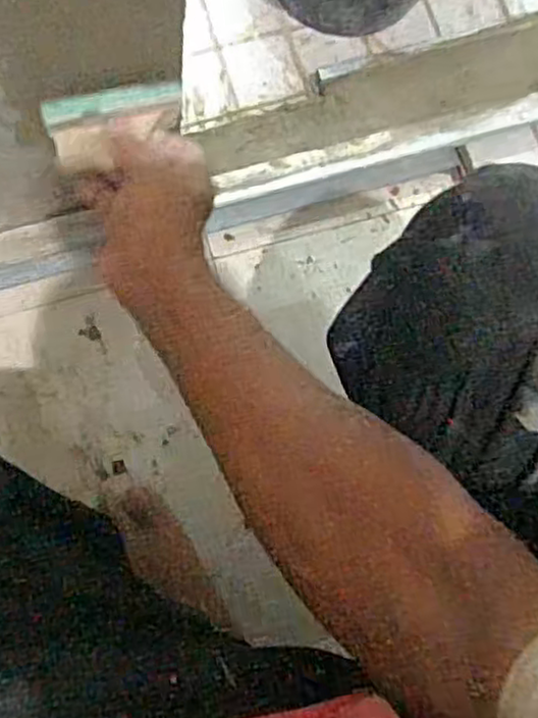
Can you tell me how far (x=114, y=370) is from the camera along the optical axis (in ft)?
2.42

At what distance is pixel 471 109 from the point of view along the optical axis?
2.503 feet

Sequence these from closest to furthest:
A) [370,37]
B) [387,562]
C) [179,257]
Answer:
1. [387,562]
2. [179,257]
3. [370,37]

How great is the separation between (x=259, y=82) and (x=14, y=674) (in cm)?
65.5

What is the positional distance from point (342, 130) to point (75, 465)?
1.476 ft

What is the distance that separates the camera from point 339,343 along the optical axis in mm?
439

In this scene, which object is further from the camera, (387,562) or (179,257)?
(179,257)

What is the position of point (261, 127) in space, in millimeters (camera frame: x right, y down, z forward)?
(-9, -252, 757)

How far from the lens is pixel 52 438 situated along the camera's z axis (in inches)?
28.59

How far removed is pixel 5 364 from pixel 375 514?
1.582ft

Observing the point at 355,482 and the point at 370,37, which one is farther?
the point at 370,37

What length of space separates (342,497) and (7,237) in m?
0.44

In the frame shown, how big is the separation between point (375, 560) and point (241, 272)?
441mm

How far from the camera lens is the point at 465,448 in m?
0.39

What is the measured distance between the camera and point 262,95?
2.574 ft

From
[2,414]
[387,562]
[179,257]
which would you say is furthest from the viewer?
[2,414]

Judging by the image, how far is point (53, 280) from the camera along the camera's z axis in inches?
28.66

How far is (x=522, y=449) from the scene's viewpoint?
377 millimetres

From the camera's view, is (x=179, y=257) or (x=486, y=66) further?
(x=486, y=66)

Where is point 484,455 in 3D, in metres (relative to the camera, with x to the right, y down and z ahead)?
(0.108, 0.048, 0.388)

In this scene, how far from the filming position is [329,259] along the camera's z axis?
2.606 ft

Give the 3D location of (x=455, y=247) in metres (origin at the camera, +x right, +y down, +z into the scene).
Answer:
(0.098, -0.061, 0.391)

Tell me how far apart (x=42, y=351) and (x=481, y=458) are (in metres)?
0.49
